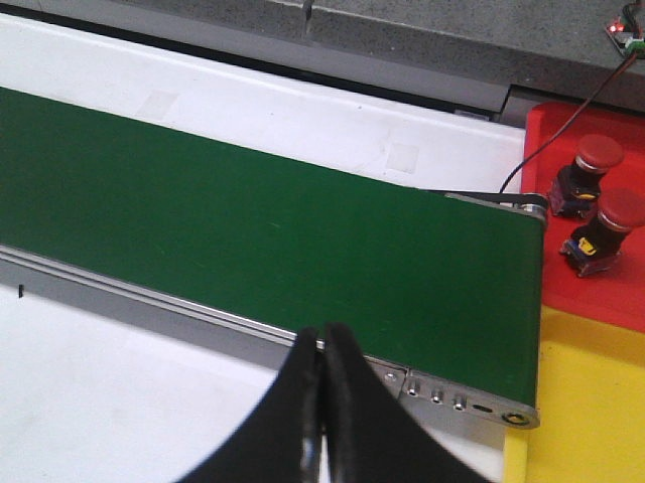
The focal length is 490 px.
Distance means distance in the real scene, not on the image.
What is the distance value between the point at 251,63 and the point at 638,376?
0.503 meters

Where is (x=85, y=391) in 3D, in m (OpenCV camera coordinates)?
(-0.168, 0.116, 0.359)

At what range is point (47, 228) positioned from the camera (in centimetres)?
36.0

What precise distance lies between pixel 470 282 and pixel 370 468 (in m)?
0.297

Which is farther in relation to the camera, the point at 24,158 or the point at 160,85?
the point at 160,85

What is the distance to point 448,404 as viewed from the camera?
1.001 feet

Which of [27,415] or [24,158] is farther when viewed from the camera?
[24,158]

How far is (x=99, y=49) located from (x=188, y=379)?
0.451 metres

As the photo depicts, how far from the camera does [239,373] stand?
36.9 centimetres

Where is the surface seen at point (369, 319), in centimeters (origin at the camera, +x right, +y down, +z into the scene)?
(3.3, 5.9, 32.4)

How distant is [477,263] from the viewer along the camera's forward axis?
1.157 feet

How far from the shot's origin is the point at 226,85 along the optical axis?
0.584 meters

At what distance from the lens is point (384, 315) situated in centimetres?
32.6

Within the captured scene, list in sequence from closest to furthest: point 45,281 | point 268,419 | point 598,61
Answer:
point 268,419 < point 45,281 < point 598,61

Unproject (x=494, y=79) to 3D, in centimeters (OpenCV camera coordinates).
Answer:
(17.8, -15.3, 51.0)

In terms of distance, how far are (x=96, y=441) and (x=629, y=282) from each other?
0.439 metres

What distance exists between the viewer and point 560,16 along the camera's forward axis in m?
0.515

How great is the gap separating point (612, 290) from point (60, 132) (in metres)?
0.485

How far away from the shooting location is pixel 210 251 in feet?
1.157

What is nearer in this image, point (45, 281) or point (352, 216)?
point (352, 216)

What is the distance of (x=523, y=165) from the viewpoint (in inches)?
18.56

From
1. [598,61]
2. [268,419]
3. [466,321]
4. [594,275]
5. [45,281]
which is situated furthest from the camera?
[598,61]

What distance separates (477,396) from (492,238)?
0.393 feet
